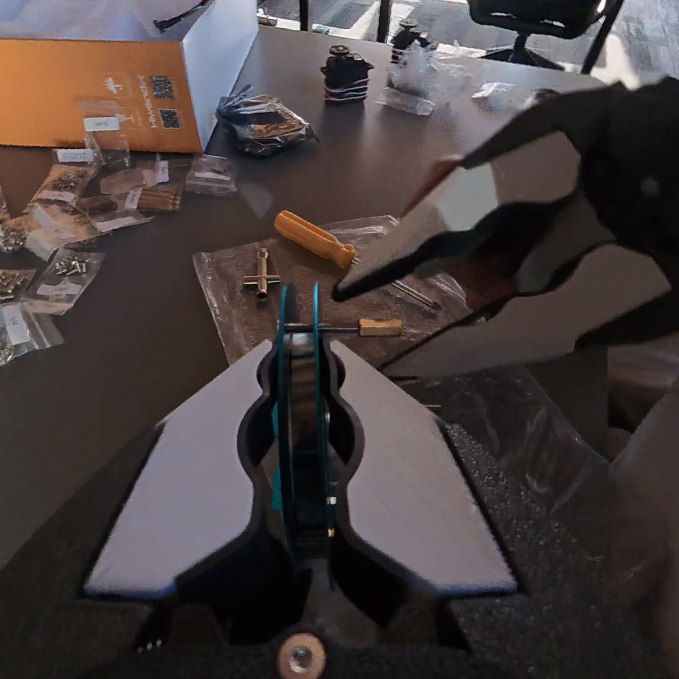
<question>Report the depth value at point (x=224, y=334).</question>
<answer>28.0 centimetres</answer>
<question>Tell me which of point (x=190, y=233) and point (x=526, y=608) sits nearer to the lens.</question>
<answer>point (x=526, y=608)</answer>
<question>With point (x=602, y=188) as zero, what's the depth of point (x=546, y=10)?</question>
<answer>173.2 centimetres</answer>
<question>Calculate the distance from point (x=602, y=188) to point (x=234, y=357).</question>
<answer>20.0 centimetres</answer>
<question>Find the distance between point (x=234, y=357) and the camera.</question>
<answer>26.7 centimetres</answer>
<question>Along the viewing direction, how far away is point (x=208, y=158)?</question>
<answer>40.9 centimetres</answer>
